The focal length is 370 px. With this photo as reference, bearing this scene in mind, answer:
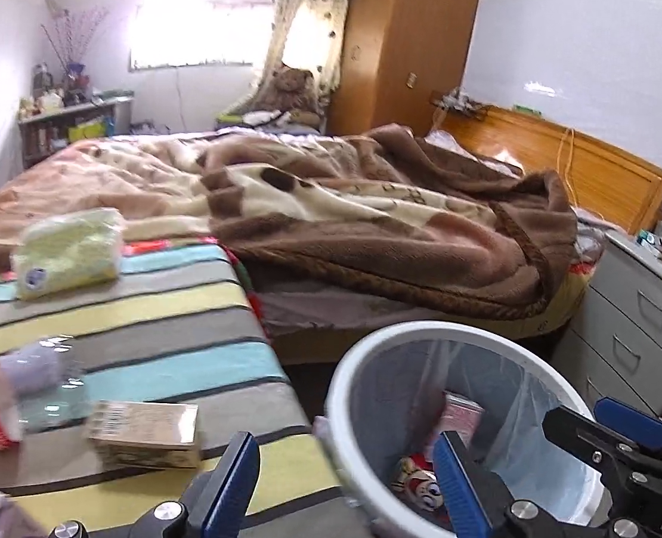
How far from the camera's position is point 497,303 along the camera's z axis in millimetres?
638

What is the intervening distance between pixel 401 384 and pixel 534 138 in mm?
1471

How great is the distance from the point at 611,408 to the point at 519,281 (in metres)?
0.56

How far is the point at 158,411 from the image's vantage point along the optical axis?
18.6 centimetres

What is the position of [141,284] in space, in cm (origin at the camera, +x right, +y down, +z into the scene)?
(-20.1, 0.9, 35.5)

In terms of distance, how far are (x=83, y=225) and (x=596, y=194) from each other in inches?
56.48

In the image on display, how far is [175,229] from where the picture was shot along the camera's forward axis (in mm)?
580

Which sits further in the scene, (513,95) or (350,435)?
(513,95)

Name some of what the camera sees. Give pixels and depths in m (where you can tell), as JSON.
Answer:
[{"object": "tissue pack", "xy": [70, 253], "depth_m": 0.330}, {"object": "brown blanket", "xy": [383, 212], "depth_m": 0.769}, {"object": "tan box", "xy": [145, 435], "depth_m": 0.170}, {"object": "striped table", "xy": [210, 295], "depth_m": 0.350}, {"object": "plastic bottle", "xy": [5, 402]}, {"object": "can", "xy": [422, 489], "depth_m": 0.295}]

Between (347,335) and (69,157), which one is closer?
(347,335)

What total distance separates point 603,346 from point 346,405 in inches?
33.61

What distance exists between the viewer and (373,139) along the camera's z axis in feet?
3.75

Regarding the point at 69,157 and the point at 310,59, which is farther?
the point at 310,59

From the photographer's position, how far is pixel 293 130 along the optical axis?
7.316 feet

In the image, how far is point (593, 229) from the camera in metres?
0.89

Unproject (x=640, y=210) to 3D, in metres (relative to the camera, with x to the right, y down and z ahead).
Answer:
(1.000, -0.261, 0.888)

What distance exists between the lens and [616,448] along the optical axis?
10.1cm

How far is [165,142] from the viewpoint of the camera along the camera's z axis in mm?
1205
